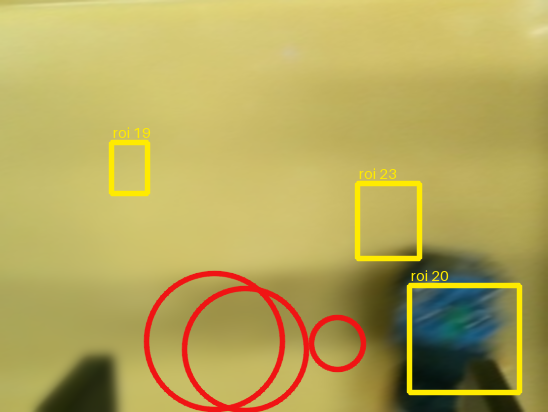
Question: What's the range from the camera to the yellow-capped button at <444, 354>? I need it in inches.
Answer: 8.5in

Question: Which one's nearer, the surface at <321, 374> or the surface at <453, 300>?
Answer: the surface at <453, 300>

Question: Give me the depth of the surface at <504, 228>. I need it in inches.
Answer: 9.0in

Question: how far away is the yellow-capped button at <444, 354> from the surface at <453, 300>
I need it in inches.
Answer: 0.8in

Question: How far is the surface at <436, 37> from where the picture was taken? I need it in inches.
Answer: 8.2in

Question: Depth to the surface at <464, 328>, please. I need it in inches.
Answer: 8.4in

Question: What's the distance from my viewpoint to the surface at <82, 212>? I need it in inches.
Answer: 9.2in

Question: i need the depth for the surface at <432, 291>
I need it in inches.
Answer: 8.3in

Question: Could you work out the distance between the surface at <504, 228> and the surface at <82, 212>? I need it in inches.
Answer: 6.4in

